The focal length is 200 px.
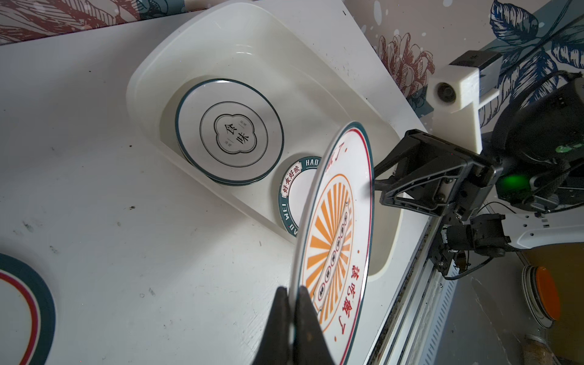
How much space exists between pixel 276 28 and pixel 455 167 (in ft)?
1.219

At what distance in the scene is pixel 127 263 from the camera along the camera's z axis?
0.268m

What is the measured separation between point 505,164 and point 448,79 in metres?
0.139

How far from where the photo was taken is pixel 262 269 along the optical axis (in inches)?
13.43

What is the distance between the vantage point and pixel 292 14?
1.796ft

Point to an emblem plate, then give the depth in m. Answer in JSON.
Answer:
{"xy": [232, 132], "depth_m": 0.358}

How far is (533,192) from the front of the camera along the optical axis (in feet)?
0.799

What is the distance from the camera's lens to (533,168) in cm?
23.7

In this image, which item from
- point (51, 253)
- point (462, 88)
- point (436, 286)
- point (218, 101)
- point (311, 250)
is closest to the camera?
point (311, 250)

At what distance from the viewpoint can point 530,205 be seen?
253 mm

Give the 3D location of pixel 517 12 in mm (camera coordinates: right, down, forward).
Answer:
(540, -368, 486)

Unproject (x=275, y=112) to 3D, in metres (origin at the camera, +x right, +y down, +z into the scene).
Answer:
(-0.028, -0.118, 0.395)

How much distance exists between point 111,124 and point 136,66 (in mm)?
105

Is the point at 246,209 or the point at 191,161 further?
the point at 191,161

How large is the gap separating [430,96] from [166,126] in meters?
0.352

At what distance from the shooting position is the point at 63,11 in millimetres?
297

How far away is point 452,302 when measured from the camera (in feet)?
1.728

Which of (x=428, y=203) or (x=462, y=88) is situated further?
(x=428, y=203)
